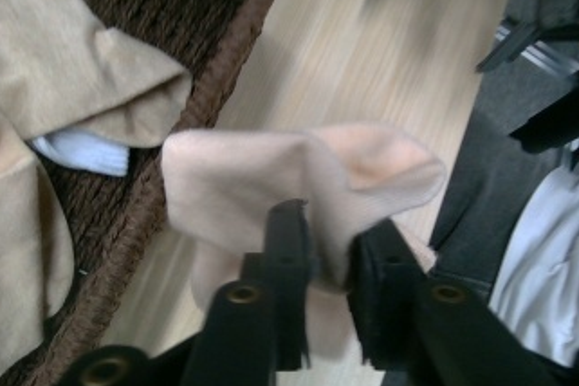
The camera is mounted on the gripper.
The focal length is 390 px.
Query: If the arm reached for the image centre instead of the white sock at <71, 147>, which way would it be off from the white sock at <71, 147>, right or left?
Result: Right
Query: Which side of the image has the white sock at <71, 147> in it, right or left?
Result: Left
